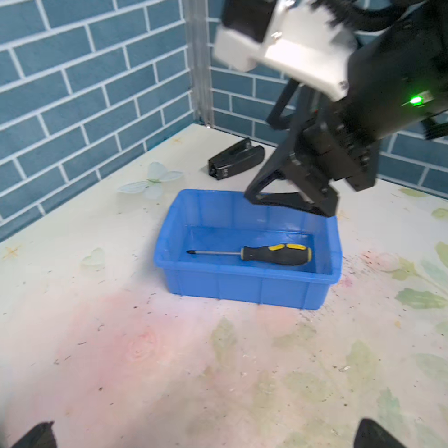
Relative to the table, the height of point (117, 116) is 2.5 inches.
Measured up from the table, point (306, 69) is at 9.2 inches.
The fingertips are 7.9 inches off the table.
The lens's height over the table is 12.0 inches.
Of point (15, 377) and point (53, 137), point (53, 137) is higher.
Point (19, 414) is 0.0 inches above the table.
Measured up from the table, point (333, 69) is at 9.1 inches.
